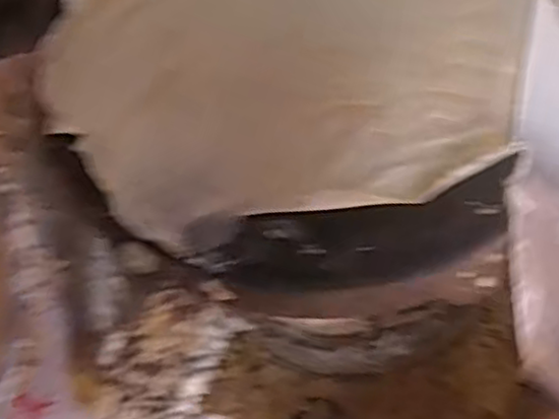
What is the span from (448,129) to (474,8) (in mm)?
139

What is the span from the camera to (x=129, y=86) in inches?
30.03

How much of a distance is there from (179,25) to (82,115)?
5.39 inches

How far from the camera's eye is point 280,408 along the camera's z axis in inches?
53.56

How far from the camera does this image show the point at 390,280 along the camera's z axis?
0.68 metres

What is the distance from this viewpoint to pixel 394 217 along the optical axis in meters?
0.68

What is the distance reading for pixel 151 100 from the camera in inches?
29.54

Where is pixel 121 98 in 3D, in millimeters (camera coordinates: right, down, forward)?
(-163, -118, 760)

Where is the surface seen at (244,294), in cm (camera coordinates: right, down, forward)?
(-3.1, 7.8, 69.4)

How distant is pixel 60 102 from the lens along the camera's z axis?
2.577 ft

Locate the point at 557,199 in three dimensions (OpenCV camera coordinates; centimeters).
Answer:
(19.8, -0.7, 49.1)

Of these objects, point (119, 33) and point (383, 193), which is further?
point (119, 33)

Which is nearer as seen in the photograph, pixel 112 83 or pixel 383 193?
pixel 383 193

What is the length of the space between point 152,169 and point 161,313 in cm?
14.8

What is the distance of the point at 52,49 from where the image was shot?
828 millimetres

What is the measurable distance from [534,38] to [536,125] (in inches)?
2.38

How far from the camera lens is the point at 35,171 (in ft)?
2.86

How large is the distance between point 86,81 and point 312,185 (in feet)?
0.91

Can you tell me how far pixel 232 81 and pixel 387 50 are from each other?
0.542 feet

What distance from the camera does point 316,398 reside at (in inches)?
53.46
